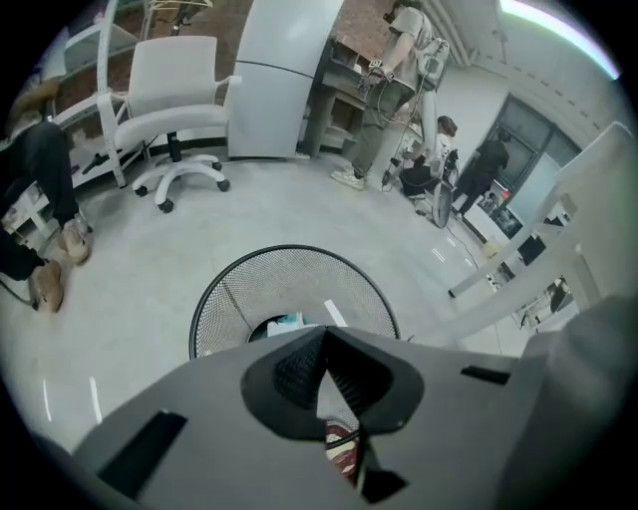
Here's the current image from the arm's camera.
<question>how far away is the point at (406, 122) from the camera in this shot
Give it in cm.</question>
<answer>Estimated at 152.6 centimetres.</answer>
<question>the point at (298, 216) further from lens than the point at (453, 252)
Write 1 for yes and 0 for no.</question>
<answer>0</answer>
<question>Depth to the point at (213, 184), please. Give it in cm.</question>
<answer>Around 68.0 centimetres.</answer>
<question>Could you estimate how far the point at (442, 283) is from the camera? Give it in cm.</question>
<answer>71.6 centimetres.</answer>
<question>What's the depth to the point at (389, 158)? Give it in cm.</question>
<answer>That's 170.9 centimetres.</answer>
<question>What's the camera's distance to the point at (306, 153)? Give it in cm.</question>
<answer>Roughly 137.5 centimetres from the viewpoint.</answer>
